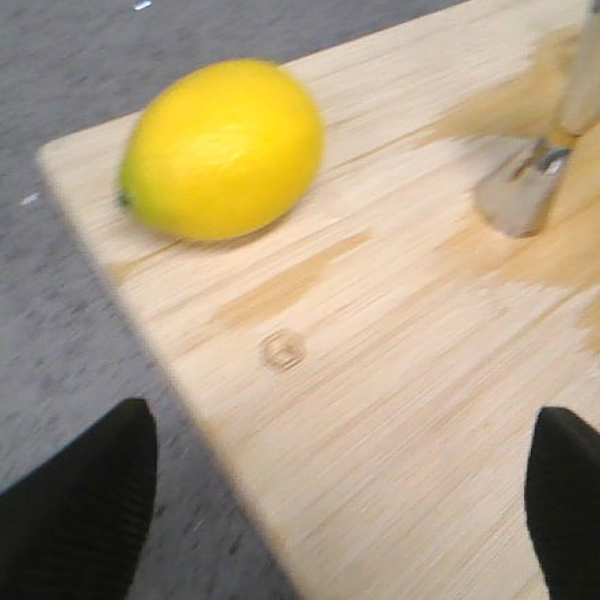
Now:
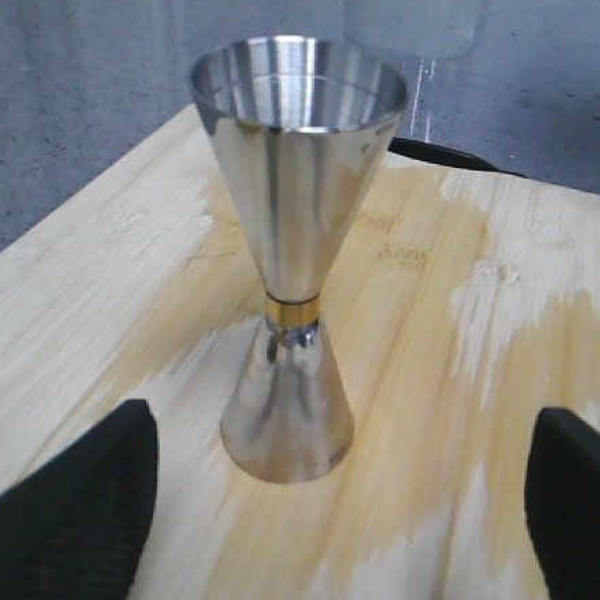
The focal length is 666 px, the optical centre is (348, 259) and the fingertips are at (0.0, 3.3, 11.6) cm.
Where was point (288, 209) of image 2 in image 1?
[599, 82]
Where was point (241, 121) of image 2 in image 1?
out of view
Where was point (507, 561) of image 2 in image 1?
[588, 326]
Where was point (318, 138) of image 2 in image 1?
out of view
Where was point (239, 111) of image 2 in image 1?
out of view
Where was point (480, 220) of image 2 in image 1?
out of view
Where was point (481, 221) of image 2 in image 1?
out of view
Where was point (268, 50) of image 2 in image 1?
out of view
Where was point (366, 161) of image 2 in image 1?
out of view
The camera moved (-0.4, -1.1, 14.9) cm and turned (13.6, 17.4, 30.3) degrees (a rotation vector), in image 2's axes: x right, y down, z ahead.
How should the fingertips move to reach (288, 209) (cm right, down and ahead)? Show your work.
In image 1: (599, 82)
Lens distortion: too large to triangulate
Estimated depth: about 13.8 cm
Right of the camera = (x - centre x) * depth / focal length = (288 - 348) * 13.8 / 666 = -1.2 cm
Down from the camera = (y - centre y) * depth / focal length = (209 - 259) * 13.8 / 666 = -1.0 cm
From the fingertips = (right, down, depth) - fingertips = (-1.2, -1.0, 13.8) - (0.0, 3.3, 11.6) = (-1.2, -4.3, 2.2) cm
Between the fingers? no
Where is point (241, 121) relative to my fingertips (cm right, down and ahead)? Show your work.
In image 1: out of view, so can't triangulate
Estimated depth: about 12.3 cm
Right of the camera = (x - centre x) * depth / focal length = (241 - 348) * 12.3 / 666 = -2.0 cm
Down from the camera = (y - centre y) * depth / focal length = (121 - 259) * 12.3 / 666 = -2.5 cm
From the fingertips = (right, down, depth) - fingertips = (-2.0, -2.5, 12.3) - (0.0, 3.3, 11.6) = (-2.0, -5.8, 0.7) cm
Between the fingers? no
